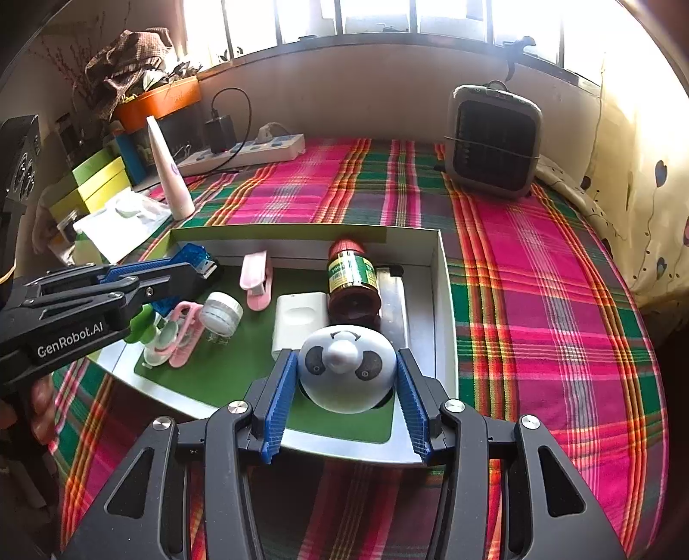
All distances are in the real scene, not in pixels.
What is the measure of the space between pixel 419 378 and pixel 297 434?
75 mm

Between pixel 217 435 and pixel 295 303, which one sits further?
pixel 295 303

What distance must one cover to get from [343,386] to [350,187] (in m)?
0.252

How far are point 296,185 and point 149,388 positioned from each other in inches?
10.90

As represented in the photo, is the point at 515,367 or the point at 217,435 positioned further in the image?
the point at 515,367

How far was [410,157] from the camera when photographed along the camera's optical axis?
0.363 meters

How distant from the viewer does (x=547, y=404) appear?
11.6 centimetres

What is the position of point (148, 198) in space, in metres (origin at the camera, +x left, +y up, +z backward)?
(0.288, 0.135, -0.299)

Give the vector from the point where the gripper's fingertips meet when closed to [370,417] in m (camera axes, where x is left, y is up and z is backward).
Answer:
(-0.014, -0.032, 0.000)

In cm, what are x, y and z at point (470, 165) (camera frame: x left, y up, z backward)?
(-15.2, 14.7, -26.3)

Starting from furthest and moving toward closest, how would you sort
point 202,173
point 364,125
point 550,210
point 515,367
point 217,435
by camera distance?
point 364,125 → point 202,173 → point 550,210 → point 515,367 → point 217,435

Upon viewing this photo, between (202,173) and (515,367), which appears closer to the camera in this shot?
(515,367)

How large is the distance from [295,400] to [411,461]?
7.6 cm

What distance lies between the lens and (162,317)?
0.152 m

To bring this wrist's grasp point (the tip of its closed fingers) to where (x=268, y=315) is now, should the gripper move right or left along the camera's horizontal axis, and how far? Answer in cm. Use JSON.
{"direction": "left", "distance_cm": 5.3}

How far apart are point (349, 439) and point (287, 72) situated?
1.995 feet

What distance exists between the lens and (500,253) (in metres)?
0.207

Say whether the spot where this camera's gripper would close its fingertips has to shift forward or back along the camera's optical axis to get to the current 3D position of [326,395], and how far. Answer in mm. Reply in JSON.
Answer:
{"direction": "back", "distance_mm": 22}

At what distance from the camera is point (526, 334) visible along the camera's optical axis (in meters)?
0.152

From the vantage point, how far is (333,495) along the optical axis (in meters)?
0.103

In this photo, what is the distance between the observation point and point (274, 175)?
34.5cm

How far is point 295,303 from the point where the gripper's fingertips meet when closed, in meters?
0.049

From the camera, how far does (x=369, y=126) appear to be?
0.446 meters

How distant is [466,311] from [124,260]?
0.376 metres

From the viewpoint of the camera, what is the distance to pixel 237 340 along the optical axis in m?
0.167

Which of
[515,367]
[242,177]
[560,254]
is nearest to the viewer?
[515,367]

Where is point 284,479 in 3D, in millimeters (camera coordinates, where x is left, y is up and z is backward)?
(30, -98, -109)
